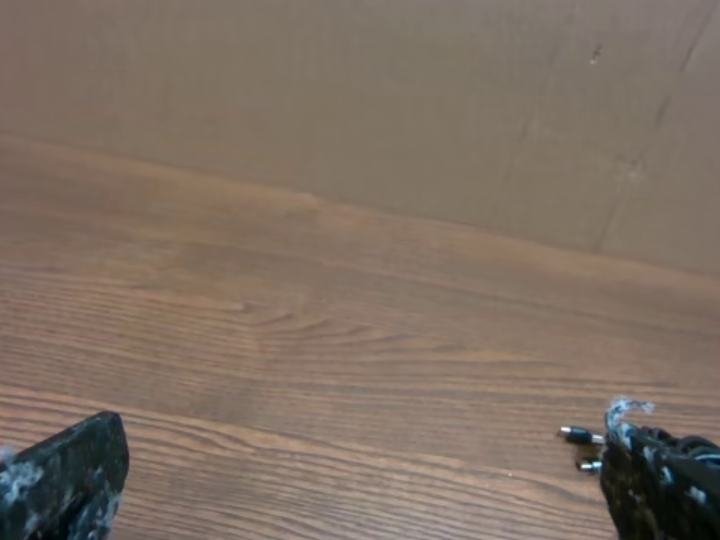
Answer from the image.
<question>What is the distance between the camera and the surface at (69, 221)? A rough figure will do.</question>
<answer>Its depth is about 18 in.</answer>
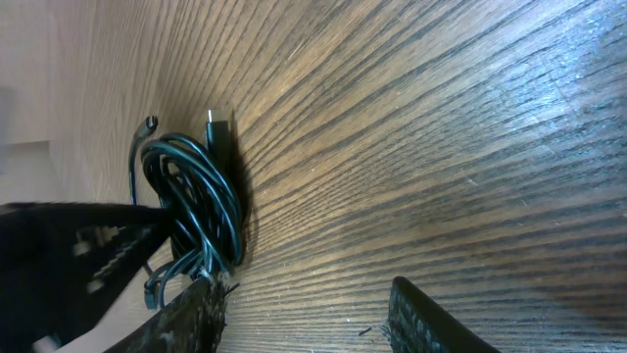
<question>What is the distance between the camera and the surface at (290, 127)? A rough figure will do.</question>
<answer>Its depth is about 6 in.</answer>
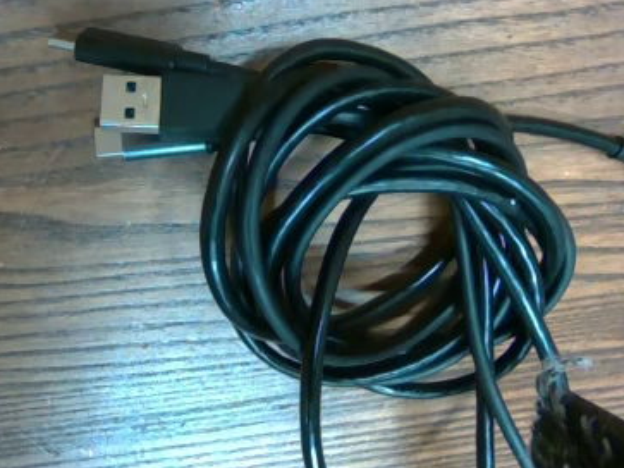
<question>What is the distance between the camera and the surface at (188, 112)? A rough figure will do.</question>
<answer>Its depth is about 5 in.</answer>
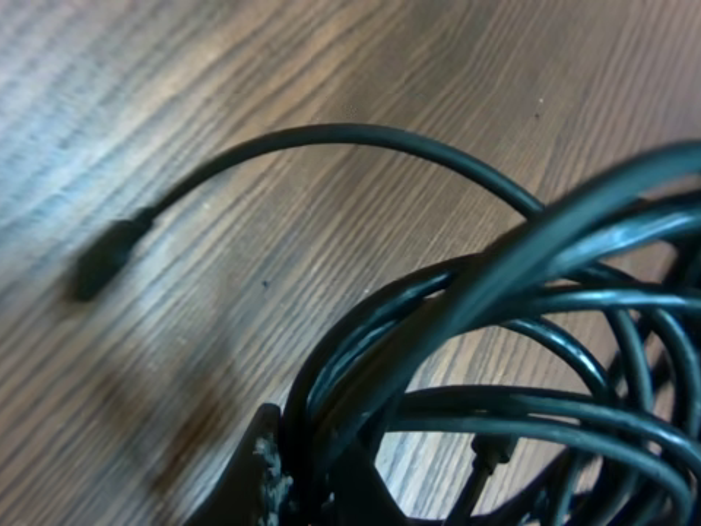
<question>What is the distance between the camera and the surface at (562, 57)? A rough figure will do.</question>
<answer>Its depth is about 11 in.</answer>
